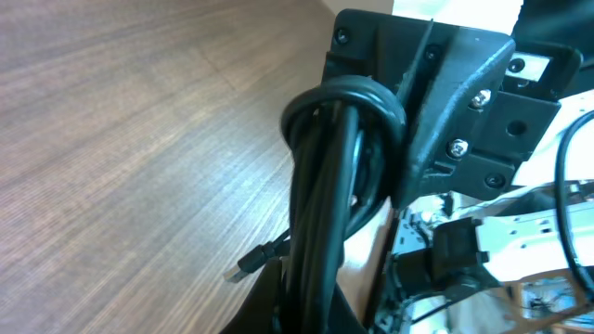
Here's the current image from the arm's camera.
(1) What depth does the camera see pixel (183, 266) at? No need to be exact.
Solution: about 0.31 meters
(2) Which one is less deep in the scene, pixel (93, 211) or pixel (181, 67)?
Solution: pixel (93, 211)
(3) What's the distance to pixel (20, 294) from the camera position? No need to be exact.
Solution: about 0.24 meters
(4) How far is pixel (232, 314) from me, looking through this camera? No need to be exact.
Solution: about 0.32 meters
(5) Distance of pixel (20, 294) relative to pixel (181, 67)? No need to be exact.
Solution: about 0.31 meters
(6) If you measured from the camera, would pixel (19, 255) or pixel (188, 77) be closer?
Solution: pixel (19, 255)
